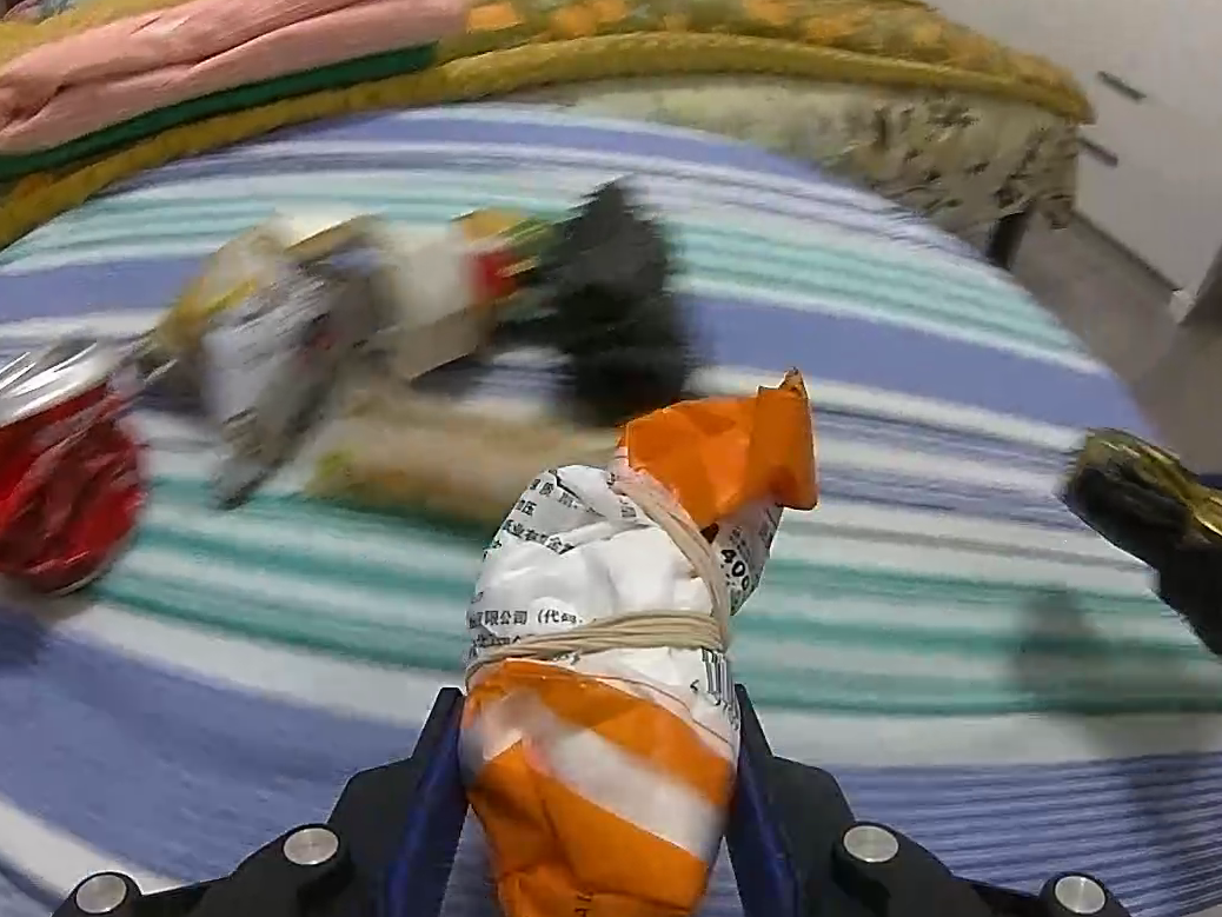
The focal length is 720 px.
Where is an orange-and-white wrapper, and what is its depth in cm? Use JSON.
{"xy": [598, 761], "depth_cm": 9.3}
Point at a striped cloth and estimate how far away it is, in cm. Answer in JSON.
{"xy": [1122, 750], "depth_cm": 17.1}
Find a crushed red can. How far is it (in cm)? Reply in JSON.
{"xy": [50, 453], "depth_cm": 15.0}
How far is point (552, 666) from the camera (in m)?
0.102
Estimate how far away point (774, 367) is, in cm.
26.5
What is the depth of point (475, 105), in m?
0.435
